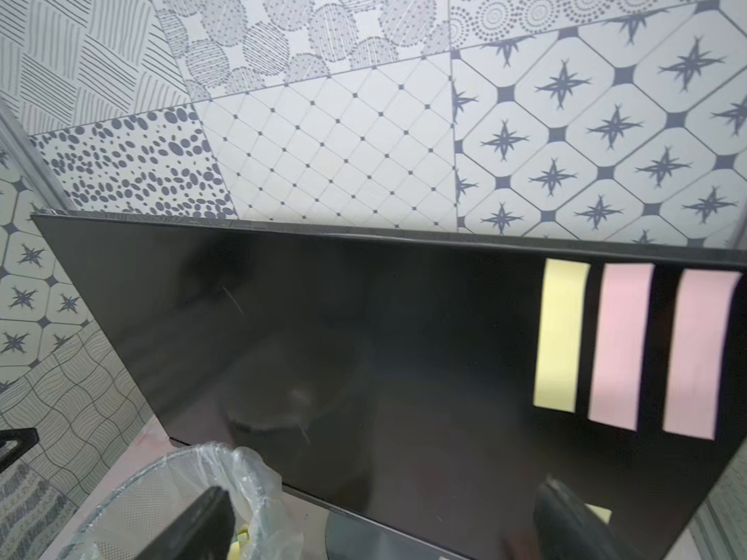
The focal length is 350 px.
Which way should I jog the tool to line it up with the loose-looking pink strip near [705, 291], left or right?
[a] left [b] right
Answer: b
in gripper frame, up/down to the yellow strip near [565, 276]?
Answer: 1.8 cm up.
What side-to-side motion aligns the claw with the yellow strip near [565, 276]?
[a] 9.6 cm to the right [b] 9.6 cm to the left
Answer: a
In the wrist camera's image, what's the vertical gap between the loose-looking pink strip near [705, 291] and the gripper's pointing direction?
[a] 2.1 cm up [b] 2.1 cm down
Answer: a
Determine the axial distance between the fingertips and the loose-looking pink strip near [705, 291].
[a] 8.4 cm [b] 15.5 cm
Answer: a
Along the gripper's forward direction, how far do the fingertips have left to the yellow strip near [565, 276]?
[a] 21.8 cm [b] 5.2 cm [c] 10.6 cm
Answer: c
